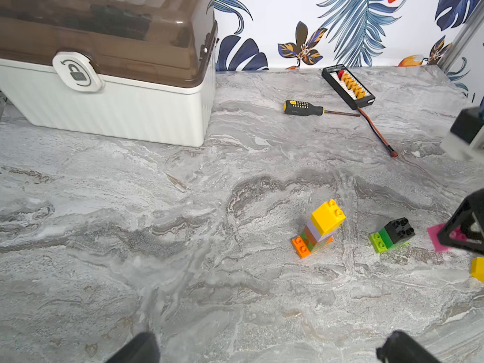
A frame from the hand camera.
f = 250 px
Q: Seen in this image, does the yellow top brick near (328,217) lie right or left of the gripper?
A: right
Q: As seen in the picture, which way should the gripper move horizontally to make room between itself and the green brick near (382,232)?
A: left
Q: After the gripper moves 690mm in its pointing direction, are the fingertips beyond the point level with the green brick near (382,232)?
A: Yes.
